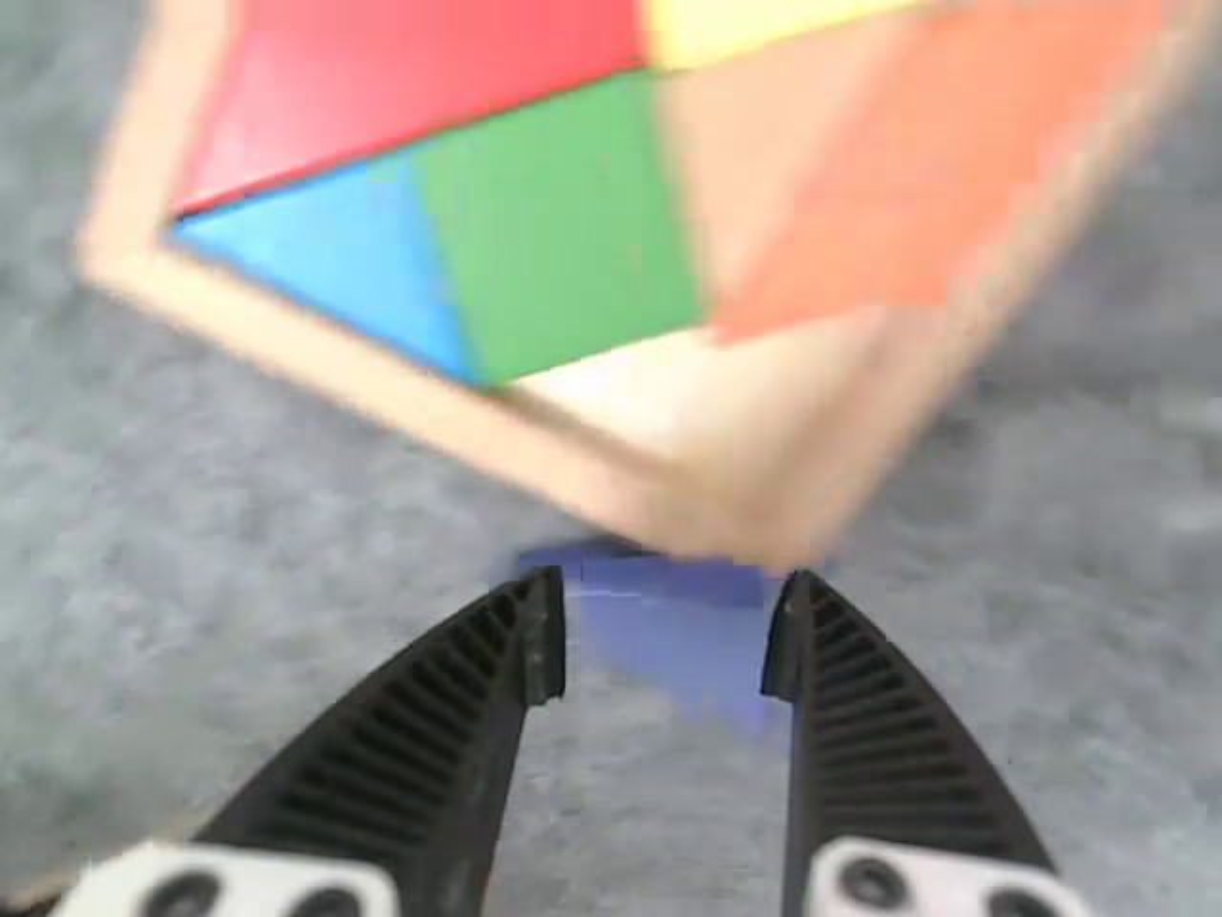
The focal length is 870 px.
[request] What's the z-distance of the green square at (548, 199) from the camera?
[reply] roughly 13.0 centimeters
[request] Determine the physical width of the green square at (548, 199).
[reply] roughly 3.6 centimeters
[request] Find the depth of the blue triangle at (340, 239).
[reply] roughly 13.3 centimeters
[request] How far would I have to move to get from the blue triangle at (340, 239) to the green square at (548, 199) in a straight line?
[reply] roughly 3.2 centimeters
